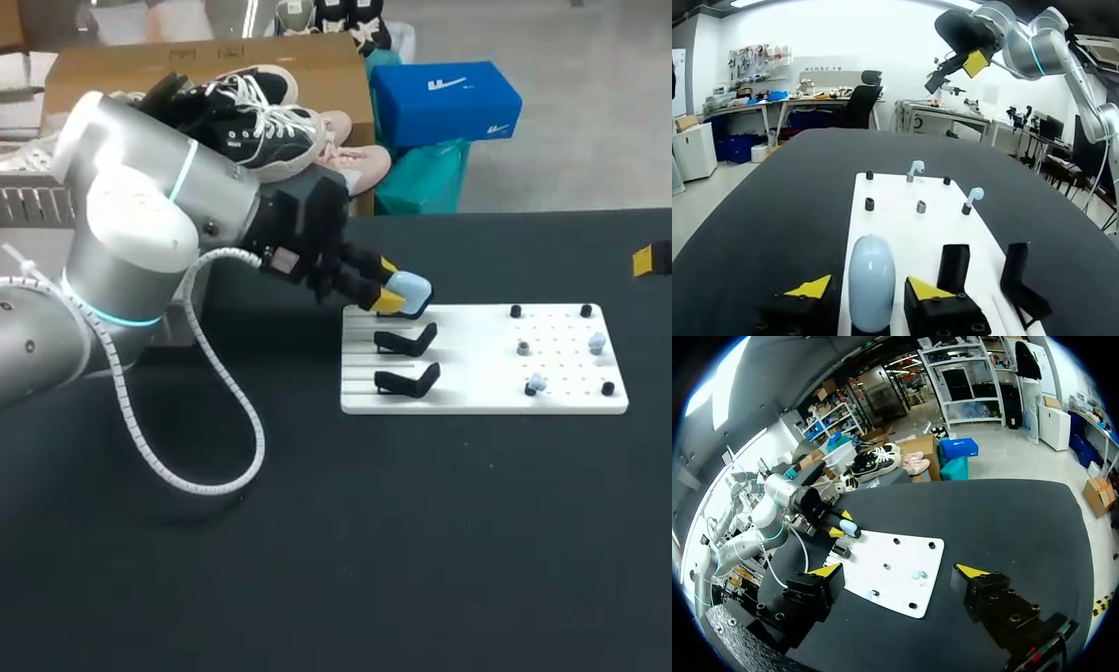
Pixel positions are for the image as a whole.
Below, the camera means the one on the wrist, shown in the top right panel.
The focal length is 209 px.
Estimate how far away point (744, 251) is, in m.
0.173
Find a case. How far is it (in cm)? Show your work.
Position in the image: (872, 285)
Endpoints: (847, 284), (894, 284)
Span in pixels = 894 - 847 = 47 px
True span ≈ 2.2 cm
Depth = focal length · true span / span in pixels = 209 · 2.2 / 47 = 9.8 cm
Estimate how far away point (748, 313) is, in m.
0.119
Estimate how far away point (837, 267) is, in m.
0.172
